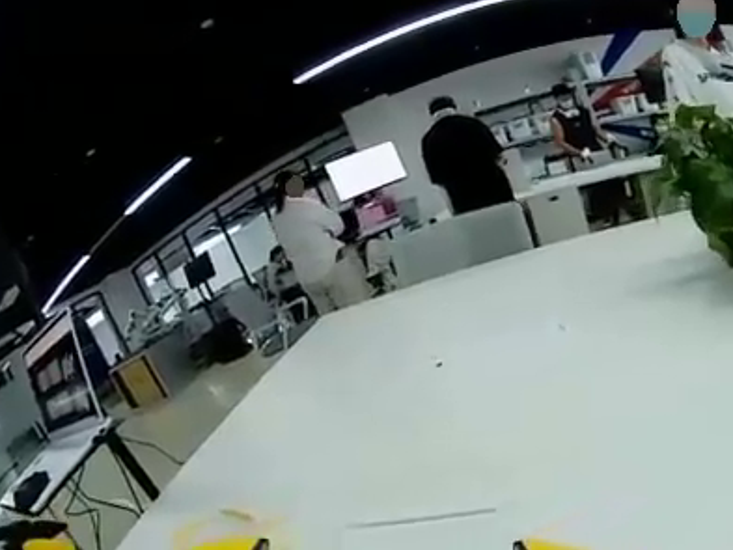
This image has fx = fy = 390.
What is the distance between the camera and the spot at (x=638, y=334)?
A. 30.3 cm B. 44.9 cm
B. 44.9 cm

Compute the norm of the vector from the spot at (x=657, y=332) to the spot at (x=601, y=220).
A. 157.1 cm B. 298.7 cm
B. 298.7 cm

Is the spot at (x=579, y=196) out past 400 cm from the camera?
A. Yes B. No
B. No

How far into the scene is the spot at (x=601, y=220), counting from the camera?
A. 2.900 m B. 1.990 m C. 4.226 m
A. 2.900 m

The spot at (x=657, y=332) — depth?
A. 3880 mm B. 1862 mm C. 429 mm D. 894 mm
C. 429 mm

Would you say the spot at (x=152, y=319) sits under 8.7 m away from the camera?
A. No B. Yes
B. Yes

